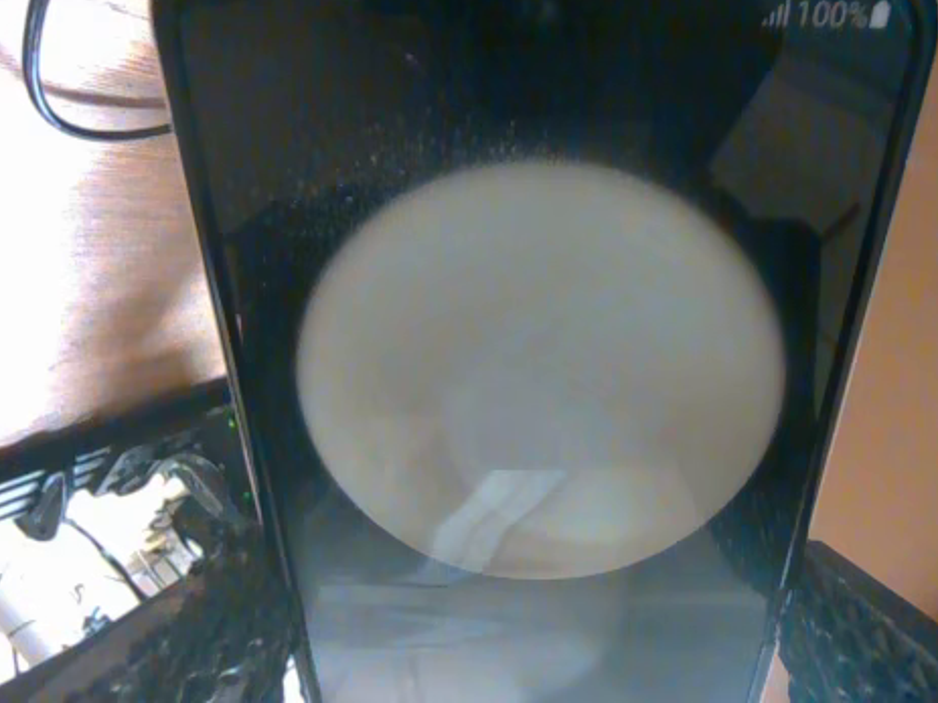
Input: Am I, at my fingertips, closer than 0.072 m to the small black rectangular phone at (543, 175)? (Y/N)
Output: Y
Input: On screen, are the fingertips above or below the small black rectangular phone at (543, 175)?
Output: below
